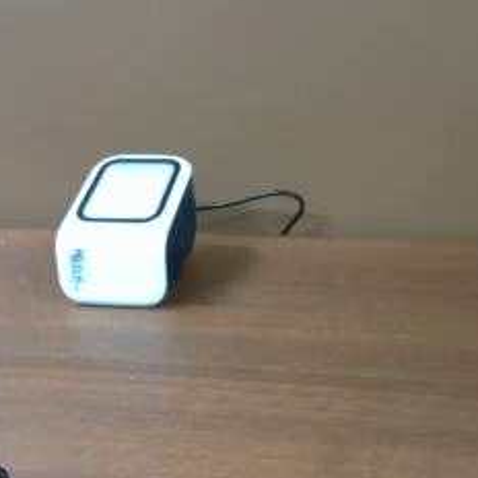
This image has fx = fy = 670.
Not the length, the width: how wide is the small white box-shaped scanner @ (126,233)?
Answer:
roughly 10.5 cm
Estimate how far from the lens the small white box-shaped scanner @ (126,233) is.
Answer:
About 50.8 cm.
